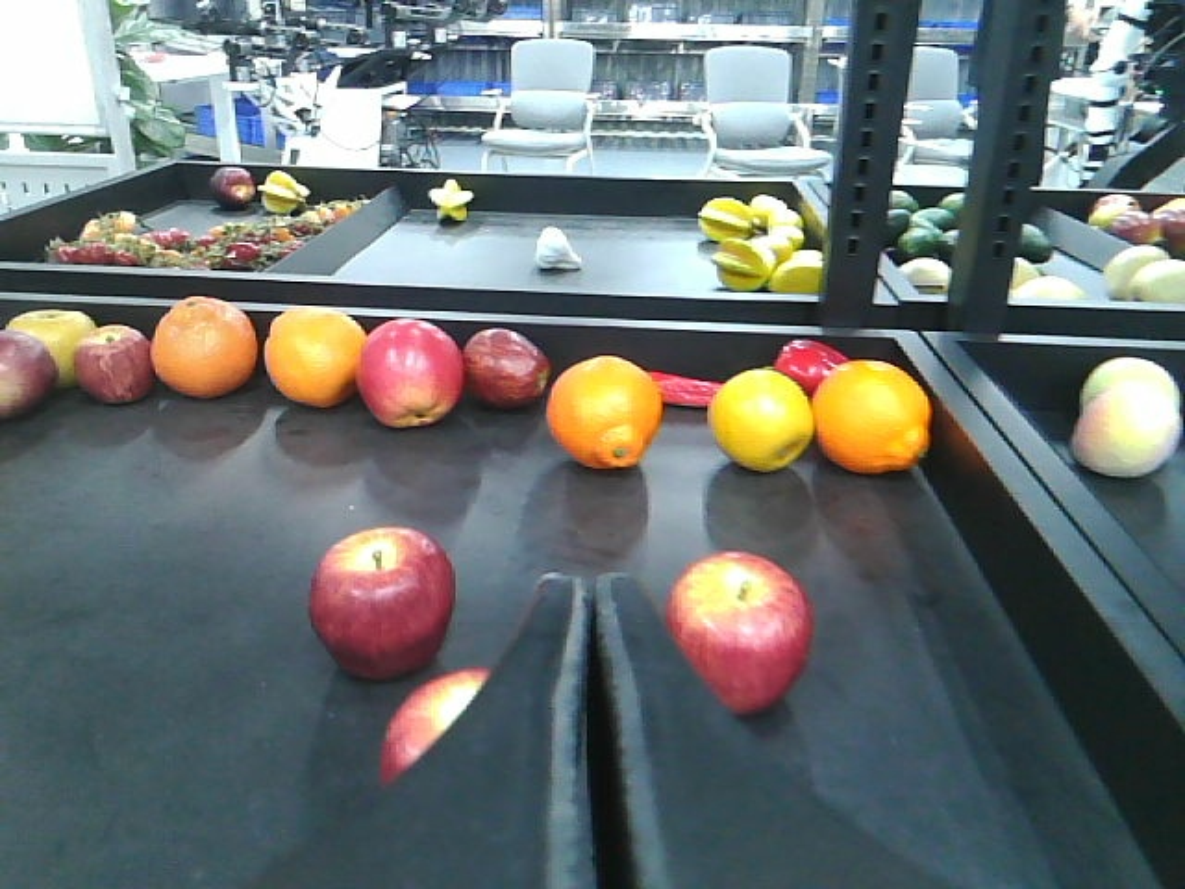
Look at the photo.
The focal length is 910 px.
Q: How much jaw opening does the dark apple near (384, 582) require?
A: 8 centimetres
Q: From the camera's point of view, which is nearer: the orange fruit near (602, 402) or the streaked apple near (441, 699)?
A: The streaked apple
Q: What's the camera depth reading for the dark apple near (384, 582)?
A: 49 centimetres
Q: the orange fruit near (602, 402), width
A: 9 centimetres
